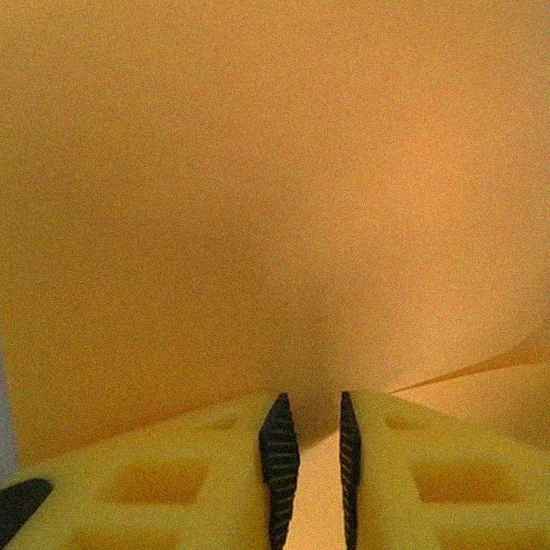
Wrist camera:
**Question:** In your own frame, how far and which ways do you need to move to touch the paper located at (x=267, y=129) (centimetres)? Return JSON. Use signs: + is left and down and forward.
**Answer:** {"left_cm": 0.6, "down_cm": -4.3, "forward_cm": 1.1}

